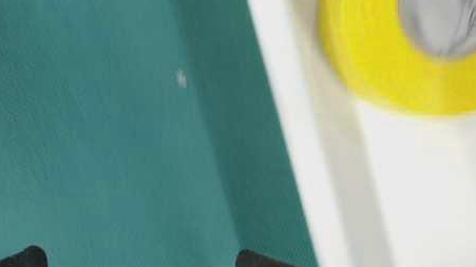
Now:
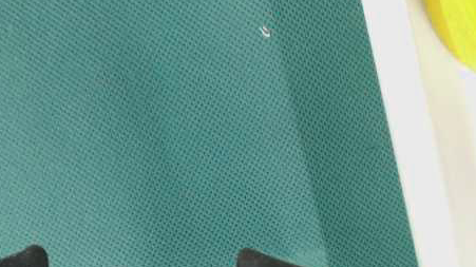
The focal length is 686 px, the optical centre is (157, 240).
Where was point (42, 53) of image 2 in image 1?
out of view
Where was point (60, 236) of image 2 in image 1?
out of view
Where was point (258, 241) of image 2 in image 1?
[184, 265]
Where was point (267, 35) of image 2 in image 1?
[183, 80]
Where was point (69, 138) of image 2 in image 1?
[5, 185]
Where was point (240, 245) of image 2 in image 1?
out of view
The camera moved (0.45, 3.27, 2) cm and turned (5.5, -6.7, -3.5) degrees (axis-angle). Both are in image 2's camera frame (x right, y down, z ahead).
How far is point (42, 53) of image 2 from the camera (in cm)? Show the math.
In image 1: out of view, so can't triangulate
Depth ≈ 20.6 cm
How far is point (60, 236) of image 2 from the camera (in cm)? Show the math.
In image 1: out of view, so can't triangulate
Depth ≈ 21.2 cm
